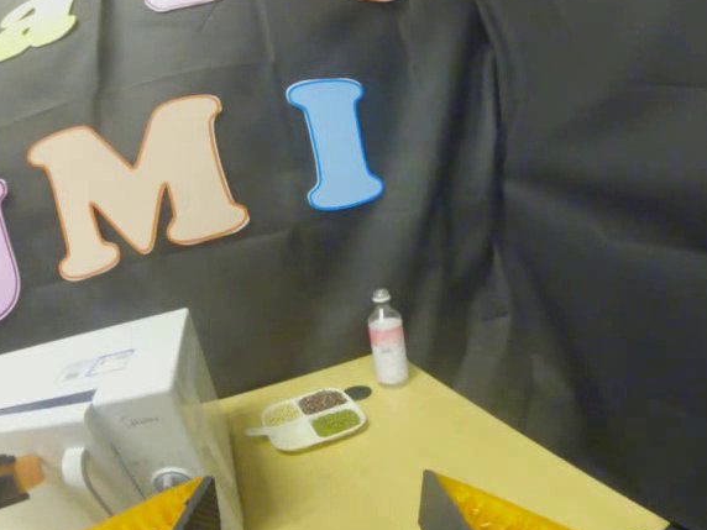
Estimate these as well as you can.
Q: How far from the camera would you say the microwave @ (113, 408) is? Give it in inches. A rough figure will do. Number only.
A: 11
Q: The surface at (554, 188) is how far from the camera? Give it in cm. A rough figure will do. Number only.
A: 79
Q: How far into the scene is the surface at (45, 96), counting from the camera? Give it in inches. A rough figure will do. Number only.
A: 21
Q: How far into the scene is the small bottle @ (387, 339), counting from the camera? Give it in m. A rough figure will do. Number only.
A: 0.67
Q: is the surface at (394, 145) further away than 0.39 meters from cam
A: yep
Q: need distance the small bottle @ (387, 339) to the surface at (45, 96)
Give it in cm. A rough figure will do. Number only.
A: 84
